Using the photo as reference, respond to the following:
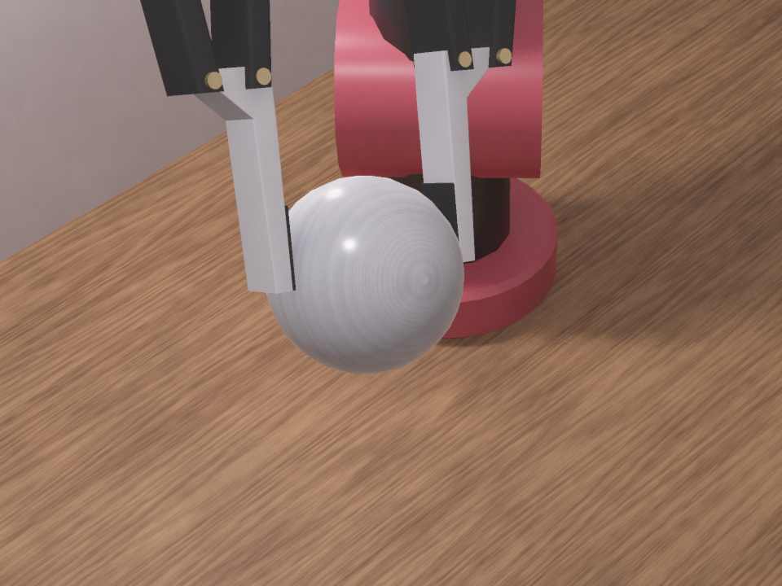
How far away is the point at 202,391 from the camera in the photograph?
1008 mm

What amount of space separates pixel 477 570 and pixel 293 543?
0.10 metres

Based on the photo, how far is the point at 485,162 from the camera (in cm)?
97.0

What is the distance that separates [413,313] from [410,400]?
20.39 inches

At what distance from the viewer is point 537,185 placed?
1.15 meters

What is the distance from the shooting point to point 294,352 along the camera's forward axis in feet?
3.38

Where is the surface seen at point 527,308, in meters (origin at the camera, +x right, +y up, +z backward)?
(0.080, -0.009, -1.040)

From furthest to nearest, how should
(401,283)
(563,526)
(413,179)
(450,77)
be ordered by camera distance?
(413,179) → (563,526) → (450,77) → (401,283)

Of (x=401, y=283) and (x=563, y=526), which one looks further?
(x=563, y=526)

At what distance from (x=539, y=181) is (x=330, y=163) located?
0.14m

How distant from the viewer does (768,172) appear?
114.7 centimetres

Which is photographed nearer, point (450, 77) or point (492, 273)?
point (450, 77)

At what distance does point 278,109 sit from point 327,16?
0.07m

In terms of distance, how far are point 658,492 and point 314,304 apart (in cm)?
49.4

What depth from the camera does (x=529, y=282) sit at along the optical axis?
40.47 inches

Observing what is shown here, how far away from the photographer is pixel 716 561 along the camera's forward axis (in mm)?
899

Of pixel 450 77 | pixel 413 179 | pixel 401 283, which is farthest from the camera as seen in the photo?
pixel 413 179

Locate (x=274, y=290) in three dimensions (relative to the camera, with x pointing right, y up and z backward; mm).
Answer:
(-31, 1, -479)

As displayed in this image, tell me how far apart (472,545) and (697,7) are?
0.55m

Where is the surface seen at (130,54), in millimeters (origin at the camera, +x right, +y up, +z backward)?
(-163, 150, -1107)

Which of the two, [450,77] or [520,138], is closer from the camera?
[450,77]

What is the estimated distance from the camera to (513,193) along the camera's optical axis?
1.08 metres

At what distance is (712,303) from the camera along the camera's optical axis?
1.05m
